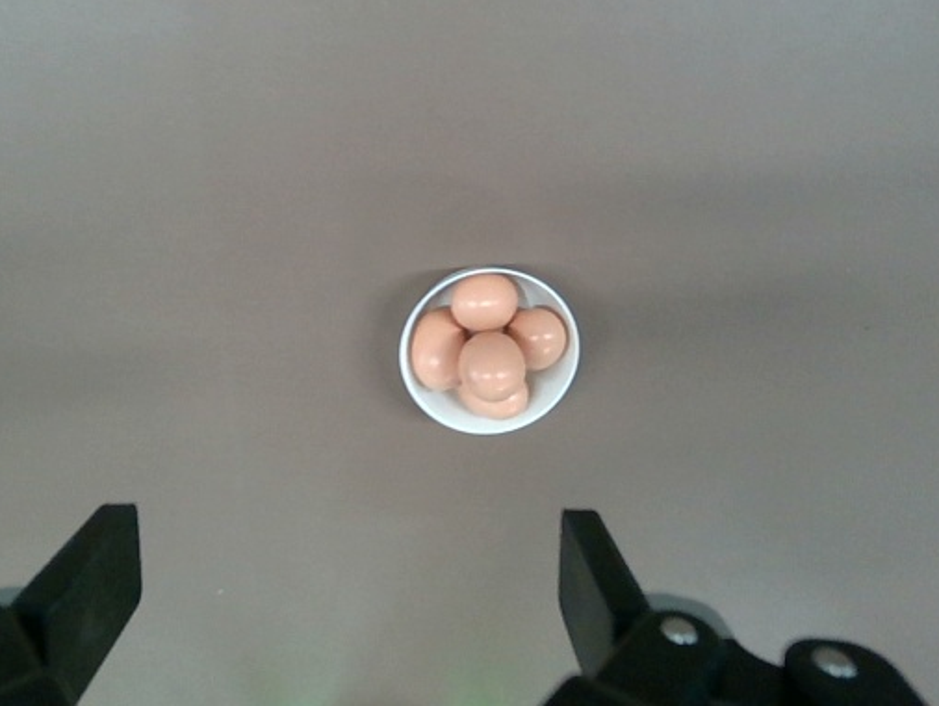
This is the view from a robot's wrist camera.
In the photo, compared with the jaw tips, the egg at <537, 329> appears higher.
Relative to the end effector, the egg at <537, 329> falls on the right.
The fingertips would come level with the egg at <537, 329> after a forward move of 30.5 cm.
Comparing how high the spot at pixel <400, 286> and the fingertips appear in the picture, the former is higher.
